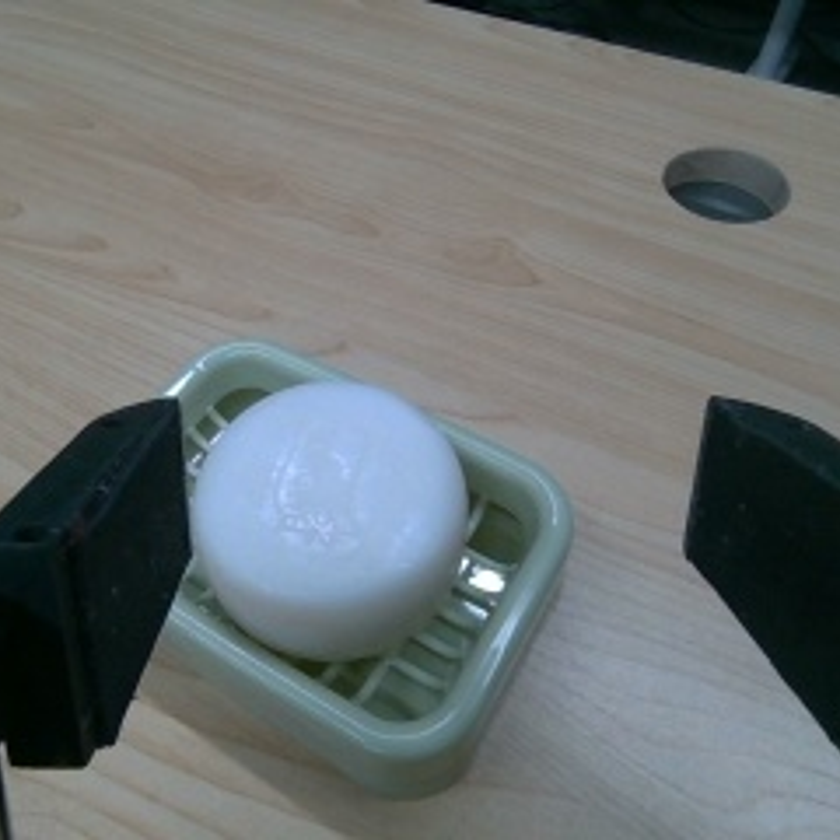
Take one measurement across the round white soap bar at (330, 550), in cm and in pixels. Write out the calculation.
Physical span ≈ 6.6 cm
Edges: (330, 383), (330, 659)
Span in pixels = 659 − 383 = 276 px
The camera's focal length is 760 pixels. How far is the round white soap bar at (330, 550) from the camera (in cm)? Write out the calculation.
Depth = focal length × physical span ÷ span in pixels = 760 × 6.6 ÷ 276 = 18.2 cm
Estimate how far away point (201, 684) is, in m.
0.202
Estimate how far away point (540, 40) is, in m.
0.390
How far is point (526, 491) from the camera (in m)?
0.194
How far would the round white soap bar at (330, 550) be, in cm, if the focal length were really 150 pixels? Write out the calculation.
Depth = focal length × physical span ÷ span in pixels = 150 × 6.6 ÷ 276 = 3.6 cm
